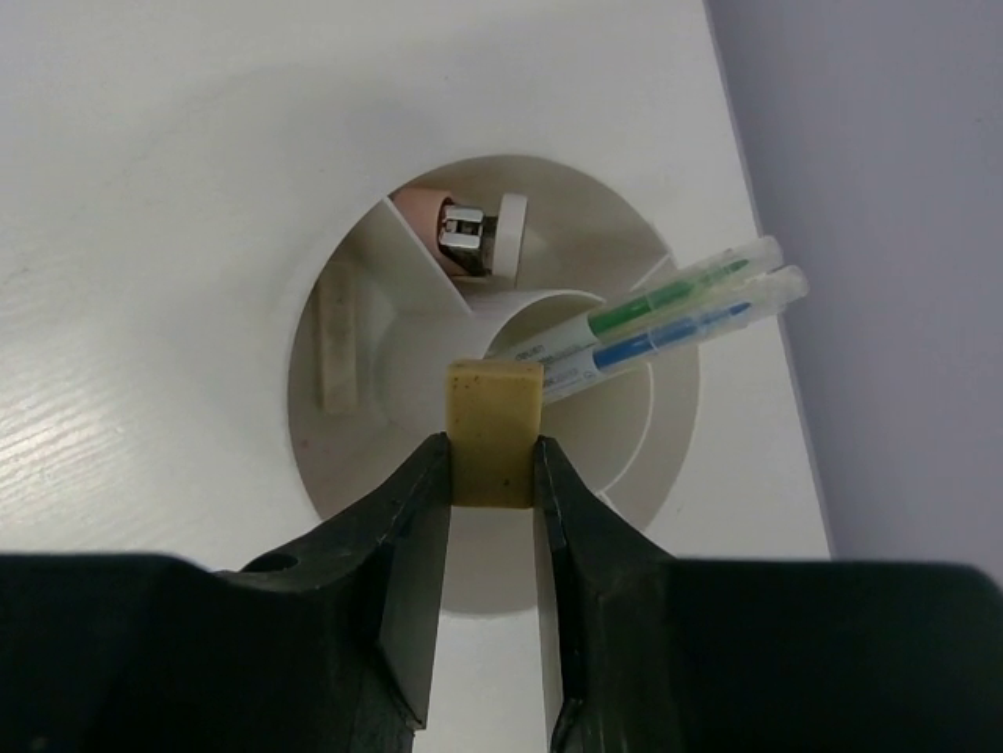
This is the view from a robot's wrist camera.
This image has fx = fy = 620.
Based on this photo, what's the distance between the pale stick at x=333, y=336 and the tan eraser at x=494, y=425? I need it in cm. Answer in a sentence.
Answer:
Taking depth into account, the pale stick at x=333, y=336 and the tan eraser at x=494, y=425 are 12 centimeters apart.
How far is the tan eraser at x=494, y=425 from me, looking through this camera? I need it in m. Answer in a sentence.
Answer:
The camera sees the tan eraser at x=494, y=425 at a depth of 0.14 meters.
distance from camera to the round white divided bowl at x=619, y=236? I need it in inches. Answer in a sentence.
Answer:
The z-distance from the camera to the round white divided bowl at x=619, y=236 is 9 inches.
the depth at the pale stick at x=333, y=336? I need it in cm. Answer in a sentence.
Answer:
The pale stick at x=333, y=336 is at a depth of 24 centimeters.
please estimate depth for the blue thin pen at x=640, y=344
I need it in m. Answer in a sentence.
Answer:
In this image, the depth of the blue thin pen at x=640, y=344 is roughly 0.17 meters.
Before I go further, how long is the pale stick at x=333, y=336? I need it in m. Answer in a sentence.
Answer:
The actual length of the pale stick at x=333, y=336 is close to 0.06 meters.
